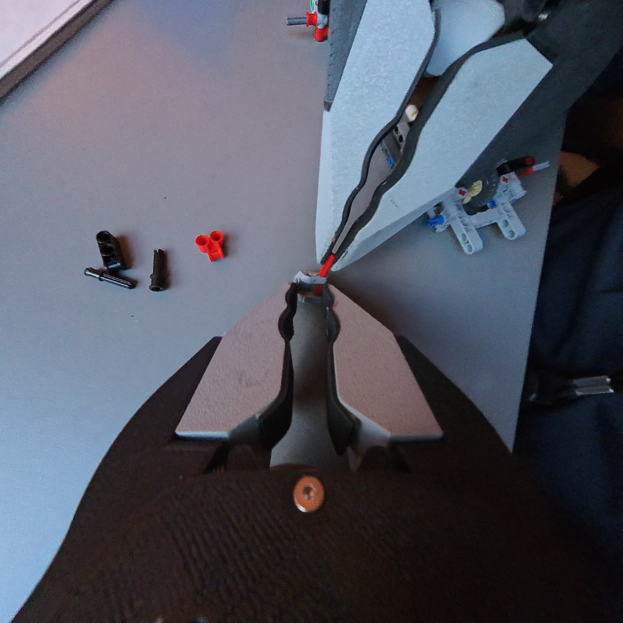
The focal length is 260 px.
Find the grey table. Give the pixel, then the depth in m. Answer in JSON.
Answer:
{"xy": [168, 152], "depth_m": 0.168}

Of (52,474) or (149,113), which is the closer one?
(52,474)

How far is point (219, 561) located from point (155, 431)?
0.034 m

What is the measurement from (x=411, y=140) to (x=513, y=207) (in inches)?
5.81

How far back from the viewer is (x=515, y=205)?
0.197 metres

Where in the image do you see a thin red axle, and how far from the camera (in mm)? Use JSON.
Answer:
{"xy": [327, 264], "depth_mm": 138}

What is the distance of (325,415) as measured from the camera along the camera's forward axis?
142 mm

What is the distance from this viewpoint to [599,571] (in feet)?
0.402

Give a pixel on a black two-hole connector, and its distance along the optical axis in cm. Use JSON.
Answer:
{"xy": [109, 249], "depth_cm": 14.4}

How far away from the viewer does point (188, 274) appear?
150 mm

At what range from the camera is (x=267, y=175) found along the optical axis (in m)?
0.174

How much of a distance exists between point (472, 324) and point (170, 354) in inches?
7.11

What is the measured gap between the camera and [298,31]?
0.211 m

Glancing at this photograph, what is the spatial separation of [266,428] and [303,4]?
32.5 centimetres

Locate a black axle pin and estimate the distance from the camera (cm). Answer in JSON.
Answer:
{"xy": [109, 278], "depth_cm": 13.9}

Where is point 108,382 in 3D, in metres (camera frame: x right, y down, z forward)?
(-0.102, 0.035, 0.131)

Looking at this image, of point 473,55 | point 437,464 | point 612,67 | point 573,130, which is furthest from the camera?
point 573,130

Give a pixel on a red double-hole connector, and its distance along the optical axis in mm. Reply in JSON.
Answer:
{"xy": [210, 246], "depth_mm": 151}

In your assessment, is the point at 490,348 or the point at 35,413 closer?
the point at 35,413

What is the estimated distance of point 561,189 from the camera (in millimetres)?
632

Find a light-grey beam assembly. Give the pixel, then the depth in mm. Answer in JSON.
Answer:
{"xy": [478, 215], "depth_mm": 174}

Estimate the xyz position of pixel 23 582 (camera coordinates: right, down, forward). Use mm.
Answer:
(-119, 112, 108)

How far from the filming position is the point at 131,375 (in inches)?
5.25
